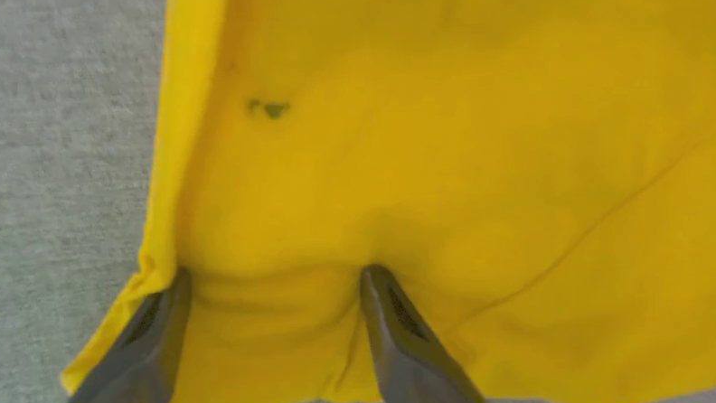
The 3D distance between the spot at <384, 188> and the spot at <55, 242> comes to 2.6 in.
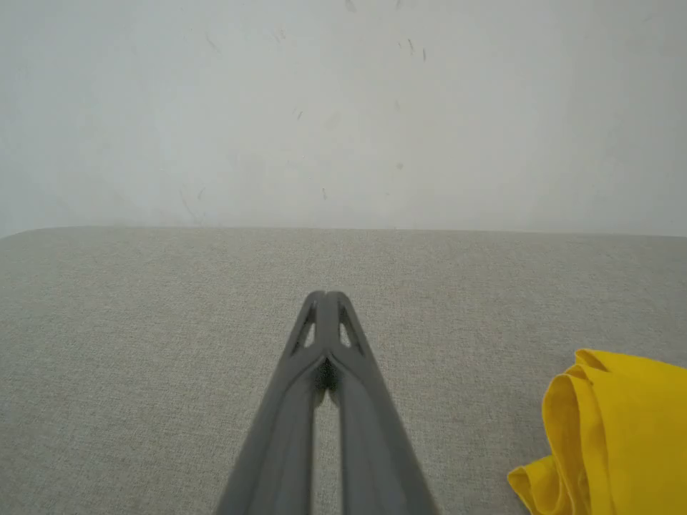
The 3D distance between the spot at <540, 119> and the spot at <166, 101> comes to 22.2 in.
